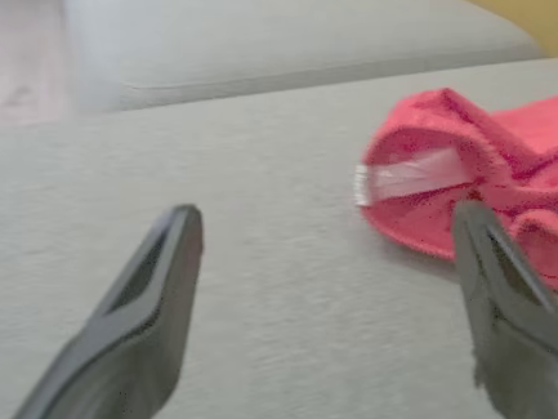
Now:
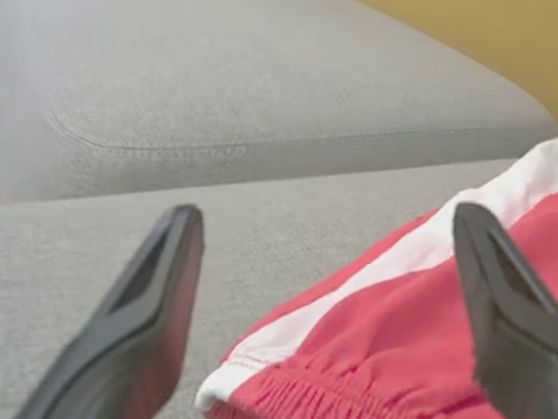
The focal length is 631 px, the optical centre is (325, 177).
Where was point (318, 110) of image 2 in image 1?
[311, 49]
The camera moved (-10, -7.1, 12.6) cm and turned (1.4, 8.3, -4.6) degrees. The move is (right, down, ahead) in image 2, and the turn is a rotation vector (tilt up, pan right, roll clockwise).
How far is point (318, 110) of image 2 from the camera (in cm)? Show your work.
Match in image 1: (311, 49)
Lens distortion: small
Without the rotation = (311, 49) rotated by (-1.4, -8.3, 4.6) degrees = (229, 59)
Parallax in x = 229 − 318 = -89 px
Pixels from centre = 229 − 325 = -96 px
Depth = (focal length × move right − pixels from centre × move ahead) ÷ parallax = (631 × (-10) − (-96) × 12.6) ÷ (-89) = (-6310 − (-1209.6)) ÷ (-89) = -5100.4 ÷ (-89) = 57.3 cm
